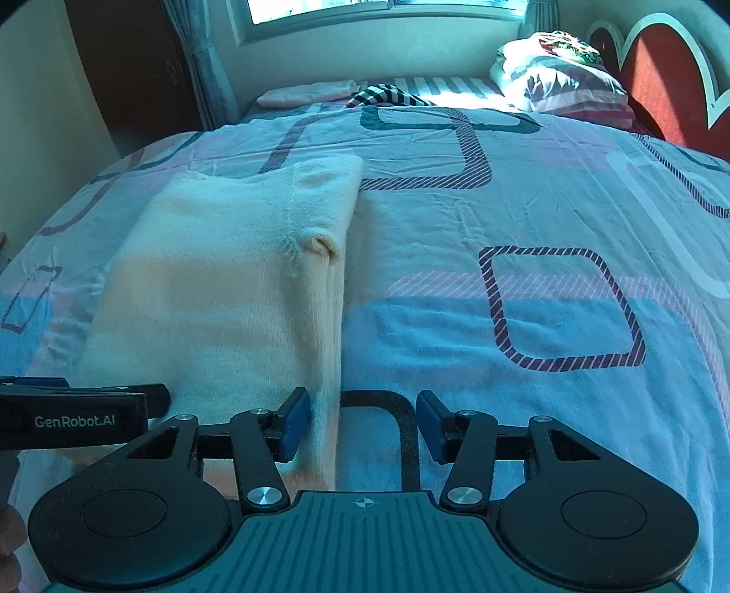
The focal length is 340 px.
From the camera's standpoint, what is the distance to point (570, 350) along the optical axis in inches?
6.82

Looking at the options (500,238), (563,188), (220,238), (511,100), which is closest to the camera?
(220,238)

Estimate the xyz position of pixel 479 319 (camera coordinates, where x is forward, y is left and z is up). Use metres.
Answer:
(0.197, -0.069, -0.003)

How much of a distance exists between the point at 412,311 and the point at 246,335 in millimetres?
98

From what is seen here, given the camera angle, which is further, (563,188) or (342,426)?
(563,188)

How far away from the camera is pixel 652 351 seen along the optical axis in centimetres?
15.9

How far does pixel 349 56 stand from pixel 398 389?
1964 mm

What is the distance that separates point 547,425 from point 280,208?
214 millimetres

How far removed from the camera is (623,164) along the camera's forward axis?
0.308 metres

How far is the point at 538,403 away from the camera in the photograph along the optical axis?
0.515ft

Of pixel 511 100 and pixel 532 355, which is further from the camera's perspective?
pixel 511 100

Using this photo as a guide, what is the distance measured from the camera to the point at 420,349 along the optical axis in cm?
18.7

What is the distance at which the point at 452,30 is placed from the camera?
1.318 metres

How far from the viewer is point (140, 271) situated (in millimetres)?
199

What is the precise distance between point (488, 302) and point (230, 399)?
161 mm

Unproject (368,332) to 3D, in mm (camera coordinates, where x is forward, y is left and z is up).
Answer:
(198, -2, -10)

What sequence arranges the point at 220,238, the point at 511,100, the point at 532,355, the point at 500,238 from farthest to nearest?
the point at 511,100 > the point at 500,238 > the point at 220,238 > the point at 532,355

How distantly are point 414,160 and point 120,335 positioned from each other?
1.038ft

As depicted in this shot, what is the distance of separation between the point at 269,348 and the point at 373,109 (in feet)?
1.417

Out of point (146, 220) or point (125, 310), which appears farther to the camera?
point (146, 220)

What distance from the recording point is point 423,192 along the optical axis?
0.952ft

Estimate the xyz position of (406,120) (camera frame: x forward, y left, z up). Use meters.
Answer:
(0.409, -0.057, 0.265)

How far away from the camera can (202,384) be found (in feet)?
0.535
